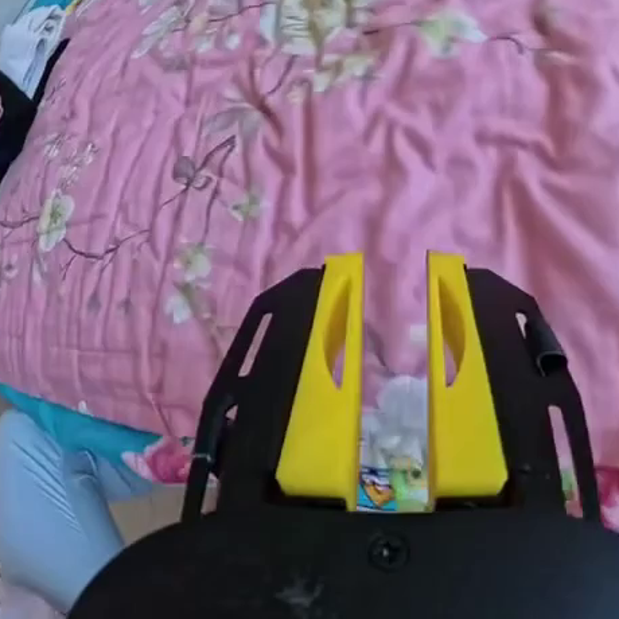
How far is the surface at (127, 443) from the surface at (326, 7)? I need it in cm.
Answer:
It comes to 45.3 centimeters.
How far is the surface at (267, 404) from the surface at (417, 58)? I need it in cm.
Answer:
It comes to 27.3 centimeters.
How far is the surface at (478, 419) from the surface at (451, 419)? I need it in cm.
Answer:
It comes to 0.5 centimeters.
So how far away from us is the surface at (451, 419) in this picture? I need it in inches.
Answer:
Around 2.7 inches.
